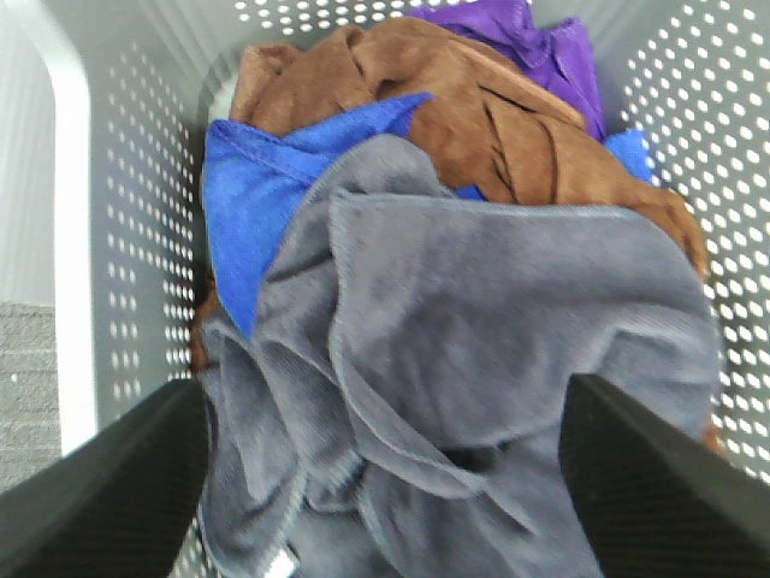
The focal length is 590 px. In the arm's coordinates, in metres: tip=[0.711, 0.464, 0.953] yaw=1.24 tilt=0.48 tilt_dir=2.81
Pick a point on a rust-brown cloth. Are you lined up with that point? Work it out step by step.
Rust-brown cloth: pixel (496, 133)
Going straight down, the gripper lands at: (374, 373)
Offset right in the image ≈ 0.060 m
Offset up in the image ≈ 0.119 m
Image right, in the arm's axes = (cos(yaw), sin(yaw)) = (cos(1.24), sin(1.24)) = (0.325, 0.946)
Image up, in the arm's axes = (-sin(yaw), cos(yaw)) = (-0.946, 0.325)
Move = offset right × image right + offset up × image up = 0.060 × (0.325, 0.946) + 0.119 × (-0.946, 0.325) = (-0.093, 0.095) m
Goal = tip + move = (0.711, 0.464) + (-0.093, 0.095) = (0.618, 0.559) m
Distance to move = √((-0.093)² + 0.095²) = 0.133 m
Lined up (within 0.02 m)? 0.133 ≥ 0.02, so no
